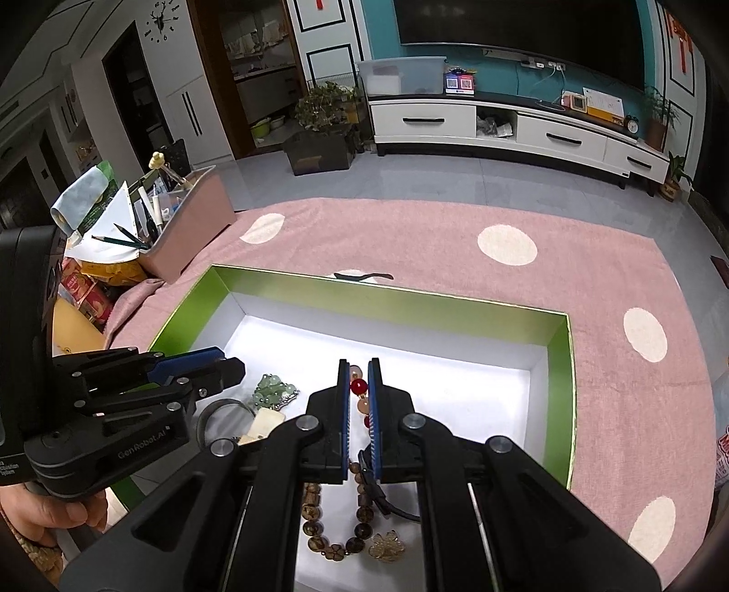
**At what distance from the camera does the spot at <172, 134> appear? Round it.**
about 2.07 meters

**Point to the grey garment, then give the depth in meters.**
not visible

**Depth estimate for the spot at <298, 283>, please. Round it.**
about 0.20 meters

